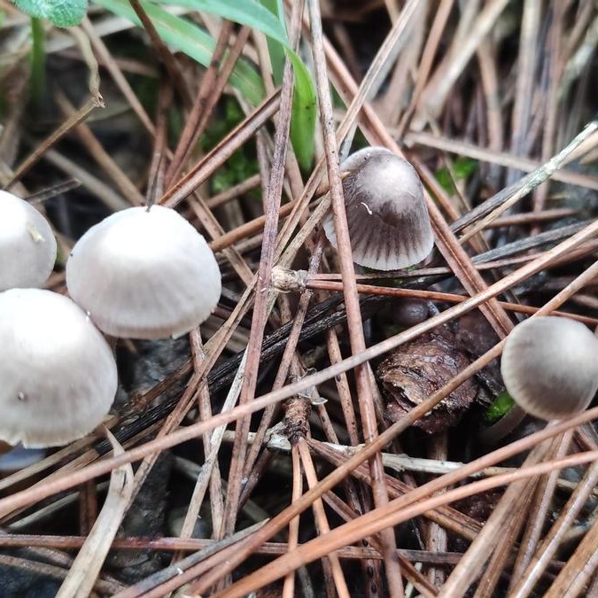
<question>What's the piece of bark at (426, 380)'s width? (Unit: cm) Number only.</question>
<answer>1.1</answer>
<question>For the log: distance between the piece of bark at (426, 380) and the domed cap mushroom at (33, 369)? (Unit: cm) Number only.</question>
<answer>4.5</answer>
